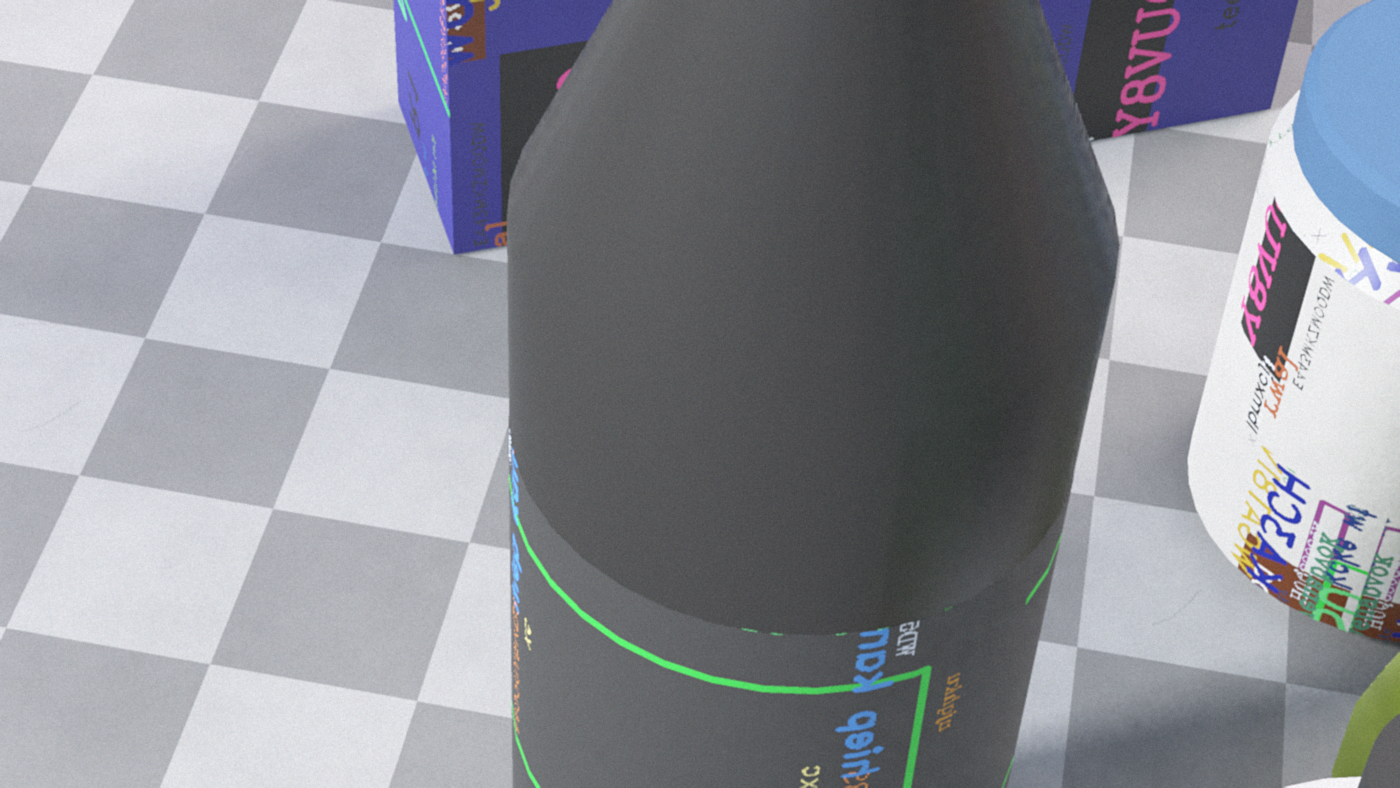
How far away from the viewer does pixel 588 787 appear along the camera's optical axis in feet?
1.21

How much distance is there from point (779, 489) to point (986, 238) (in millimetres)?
38

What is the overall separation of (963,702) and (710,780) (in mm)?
35

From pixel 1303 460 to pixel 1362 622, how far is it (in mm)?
40

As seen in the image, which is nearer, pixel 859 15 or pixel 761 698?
pixel 859 15

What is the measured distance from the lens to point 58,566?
52.5 centimetres

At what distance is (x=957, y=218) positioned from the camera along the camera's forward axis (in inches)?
11.66

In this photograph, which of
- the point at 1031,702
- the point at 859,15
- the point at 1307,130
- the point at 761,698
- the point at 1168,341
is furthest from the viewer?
the point at 1168,341

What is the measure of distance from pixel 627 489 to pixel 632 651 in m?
0.03

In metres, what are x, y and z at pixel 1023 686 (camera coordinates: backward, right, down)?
(-0.370, 0.045, 0.041)

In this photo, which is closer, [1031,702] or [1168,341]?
[1031,702]

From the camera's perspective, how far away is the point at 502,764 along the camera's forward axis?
1.628 ft

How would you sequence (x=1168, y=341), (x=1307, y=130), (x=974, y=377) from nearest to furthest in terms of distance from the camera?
(x=974, y=377)
(x=1307, y=130)
(x=1168, y=341)

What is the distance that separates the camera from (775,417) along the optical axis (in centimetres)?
30.2

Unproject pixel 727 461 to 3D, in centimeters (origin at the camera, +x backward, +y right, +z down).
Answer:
(-30.8, 0.3, 0.8)

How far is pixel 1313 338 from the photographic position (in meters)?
0.48

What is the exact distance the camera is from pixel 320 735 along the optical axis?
1.638 feet

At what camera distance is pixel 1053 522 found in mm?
343

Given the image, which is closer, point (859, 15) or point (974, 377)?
point (859, 15)

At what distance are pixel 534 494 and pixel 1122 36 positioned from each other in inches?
12.06

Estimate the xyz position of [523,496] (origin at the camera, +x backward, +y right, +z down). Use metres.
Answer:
(-0.347, -0.023, 0.013)

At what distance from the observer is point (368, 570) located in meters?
0.53

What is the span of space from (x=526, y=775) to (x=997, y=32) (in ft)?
0.49
